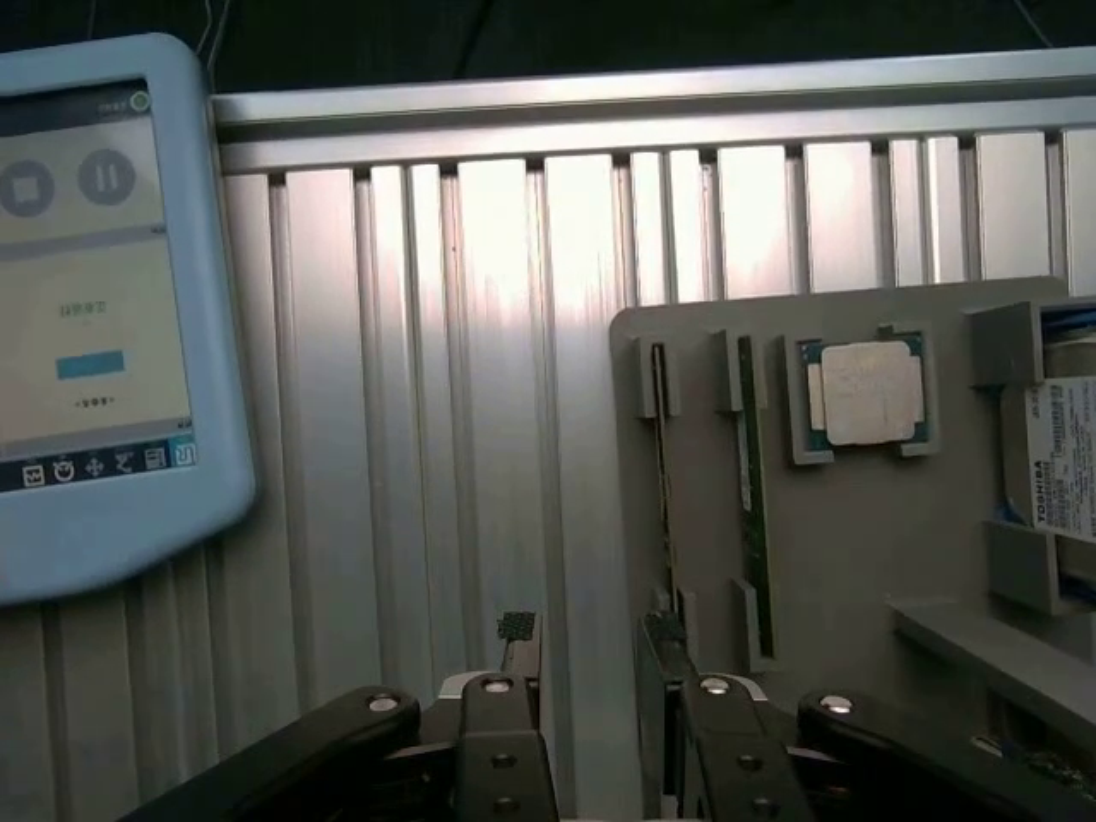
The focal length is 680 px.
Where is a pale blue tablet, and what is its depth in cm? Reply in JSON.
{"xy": [124, 420], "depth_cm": 28.0}
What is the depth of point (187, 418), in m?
0.279
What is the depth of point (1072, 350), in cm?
25.1
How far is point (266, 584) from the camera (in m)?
0.312
